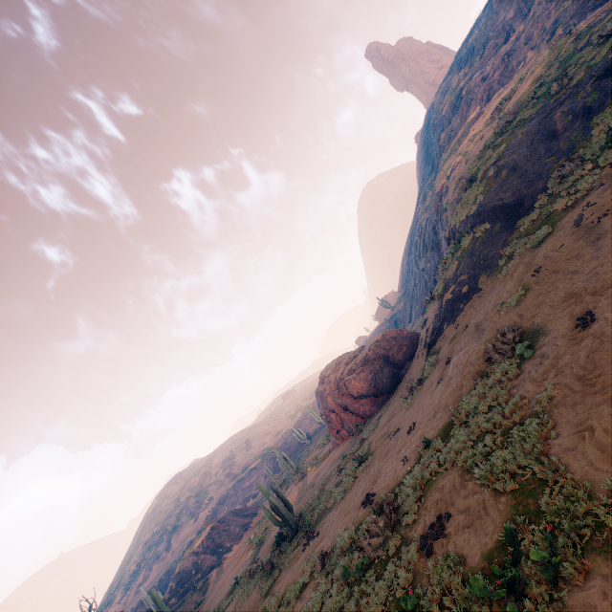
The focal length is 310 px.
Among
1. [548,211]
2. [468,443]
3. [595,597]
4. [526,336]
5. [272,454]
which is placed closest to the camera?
[595,597]

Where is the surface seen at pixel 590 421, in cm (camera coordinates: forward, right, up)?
(492, 457, -185)

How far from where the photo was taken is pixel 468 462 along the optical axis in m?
6.87

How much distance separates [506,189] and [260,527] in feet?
103

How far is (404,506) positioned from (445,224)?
77.6 feet

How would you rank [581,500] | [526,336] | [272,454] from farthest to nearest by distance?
[272,454] > [526,336] > [581,500]

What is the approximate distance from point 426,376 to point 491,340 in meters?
6.12

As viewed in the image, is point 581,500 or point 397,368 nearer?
point 581,500

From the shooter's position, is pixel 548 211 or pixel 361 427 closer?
pixel 548 211

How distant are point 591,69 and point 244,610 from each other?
100 feet

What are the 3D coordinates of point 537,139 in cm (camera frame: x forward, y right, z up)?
(1642, 1244, 896)

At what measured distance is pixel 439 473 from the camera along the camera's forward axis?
7762 millimetres

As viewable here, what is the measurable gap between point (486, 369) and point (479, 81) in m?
44.2

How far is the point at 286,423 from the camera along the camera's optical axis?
7381cm

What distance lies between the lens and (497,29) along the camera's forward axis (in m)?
40.6

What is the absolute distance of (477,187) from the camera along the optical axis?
63.0 feet

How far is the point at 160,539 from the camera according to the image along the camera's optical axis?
60.6 meters

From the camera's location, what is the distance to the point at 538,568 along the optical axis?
3.82 meters

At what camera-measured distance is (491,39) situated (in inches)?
1620

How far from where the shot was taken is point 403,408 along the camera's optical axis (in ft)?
50.4

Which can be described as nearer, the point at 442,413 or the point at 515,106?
the point at 442,413

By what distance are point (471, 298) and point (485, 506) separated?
12076mm

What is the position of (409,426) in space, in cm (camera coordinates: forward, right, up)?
(1206, 409, -477)
